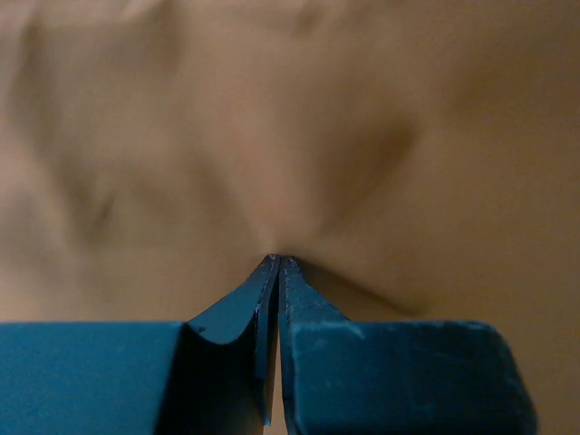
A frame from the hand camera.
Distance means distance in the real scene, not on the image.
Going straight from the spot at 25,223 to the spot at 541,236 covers 21.1 cm.
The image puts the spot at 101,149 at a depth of 14.5 cm.
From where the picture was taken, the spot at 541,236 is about 13.6 cm away.
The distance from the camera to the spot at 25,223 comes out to 15.1 cm.
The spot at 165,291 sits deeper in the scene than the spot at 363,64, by 2.3 cm.
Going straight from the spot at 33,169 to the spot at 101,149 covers 3.1 cm.
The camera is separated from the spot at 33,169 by 14.7 cm.
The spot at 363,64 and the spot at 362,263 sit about 7.6 cm from each other.
